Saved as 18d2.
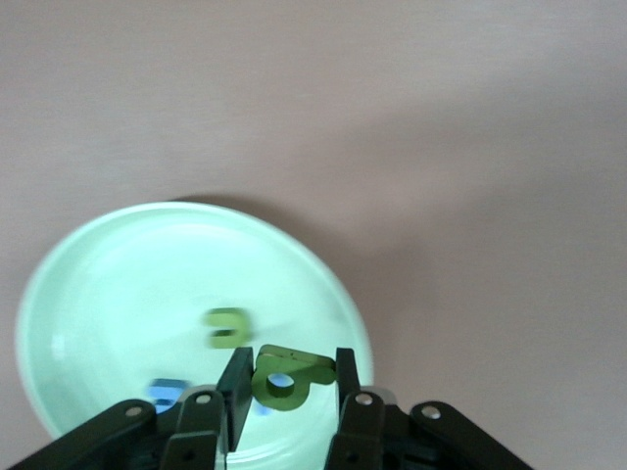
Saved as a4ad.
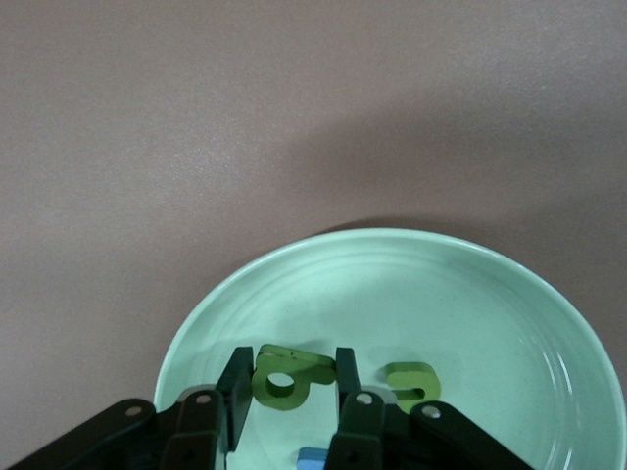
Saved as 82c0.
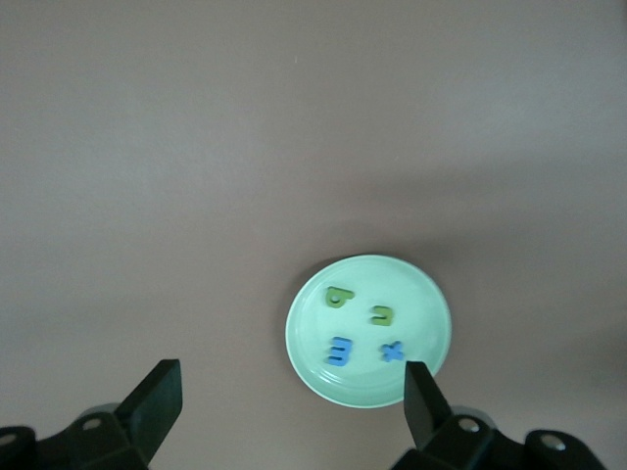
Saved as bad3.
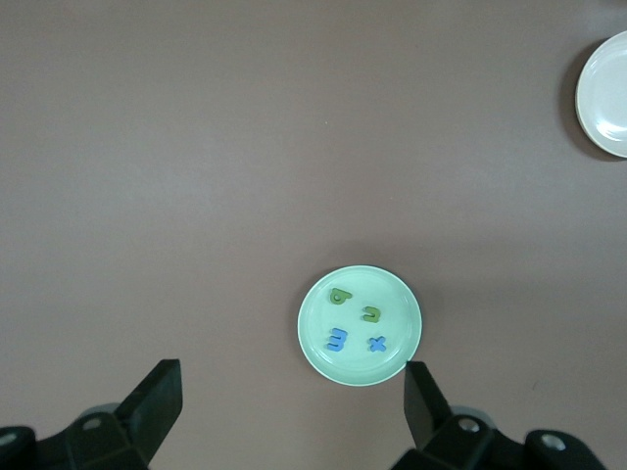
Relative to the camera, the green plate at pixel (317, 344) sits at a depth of 631 millimetres.
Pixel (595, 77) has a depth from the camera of 604 millimetres.
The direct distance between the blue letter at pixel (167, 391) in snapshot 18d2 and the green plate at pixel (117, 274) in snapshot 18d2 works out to 81 millimetres.
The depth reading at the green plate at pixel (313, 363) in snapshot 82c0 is 488 millimetres.
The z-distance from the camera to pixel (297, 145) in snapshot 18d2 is 209 millimetres.
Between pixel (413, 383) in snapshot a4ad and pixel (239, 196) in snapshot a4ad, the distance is 117 millimetres.
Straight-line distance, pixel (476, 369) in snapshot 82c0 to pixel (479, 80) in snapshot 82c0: 365 millimetres.
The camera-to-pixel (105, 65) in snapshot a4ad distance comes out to 164 millimetres.
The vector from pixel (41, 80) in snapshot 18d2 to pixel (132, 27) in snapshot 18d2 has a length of 60 millimetres.
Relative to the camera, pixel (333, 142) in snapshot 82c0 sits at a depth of 445 millimetres.
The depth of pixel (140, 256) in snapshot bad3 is 620 millimetres.
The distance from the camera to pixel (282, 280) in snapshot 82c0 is 474 millimetres.
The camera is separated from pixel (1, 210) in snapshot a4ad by 182 millimetres.
